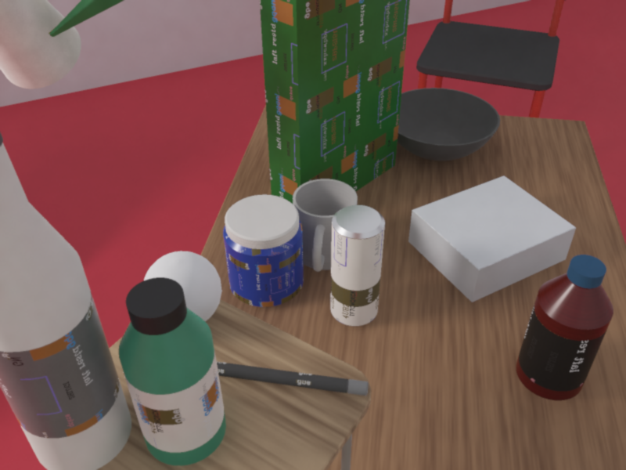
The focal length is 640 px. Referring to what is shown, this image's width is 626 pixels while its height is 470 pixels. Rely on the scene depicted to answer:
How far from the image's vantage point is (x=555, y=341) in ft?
1.928

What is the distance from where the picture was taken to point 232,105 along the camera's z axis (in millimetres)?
2868

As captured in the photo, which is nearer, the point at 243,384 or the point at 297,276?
the point at 243,384

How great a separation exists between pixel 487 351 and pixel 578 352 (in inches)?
4.41

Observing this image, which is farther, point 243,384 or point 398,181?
point 398,181

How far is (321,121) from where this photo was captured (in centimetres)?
77.3

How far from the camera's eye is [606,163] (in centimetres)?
249.2

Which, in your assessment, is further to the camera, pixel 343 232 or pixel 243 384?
pixel 343 232

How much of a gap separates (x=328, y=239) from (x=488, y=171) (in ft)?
1.056

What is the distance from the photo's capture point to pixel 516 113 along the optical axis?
2791 millimetres

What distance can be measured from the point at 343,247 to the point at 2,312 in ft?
1.255

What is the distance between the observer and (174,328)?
0.335 meters

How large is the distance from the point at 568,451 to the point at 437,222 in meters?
0.291

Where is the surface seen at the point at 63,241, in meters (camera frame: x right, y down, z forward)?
(-0.125, 0.003, 0.323)

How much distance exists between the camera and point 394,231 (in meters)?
0.837

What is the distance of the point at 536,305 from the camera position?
60.0 centimetres

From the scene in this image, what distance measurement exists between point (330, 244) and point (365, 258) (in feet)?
0.389

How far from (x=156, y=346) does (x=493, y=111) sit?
76.6 centimetres

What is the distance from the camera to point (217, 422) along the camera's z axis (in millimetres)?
391

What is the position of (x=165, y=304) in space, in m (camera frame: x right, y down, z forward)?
(-0.076, 0.036, 0.332)

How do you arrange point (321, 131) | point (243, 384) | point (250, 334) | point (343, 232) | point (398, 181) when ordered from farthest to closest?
1. point (398, 181)
2. point (321, 131)
3. point (343, 232)
4. point (250, 334)
5. point (243, 384)

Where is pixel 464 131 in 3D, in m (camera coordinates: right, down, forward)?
(0.237, -0.161, 1.006)

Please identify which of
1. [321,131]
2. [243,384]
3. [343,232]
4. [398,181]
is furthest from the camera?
[398,181]
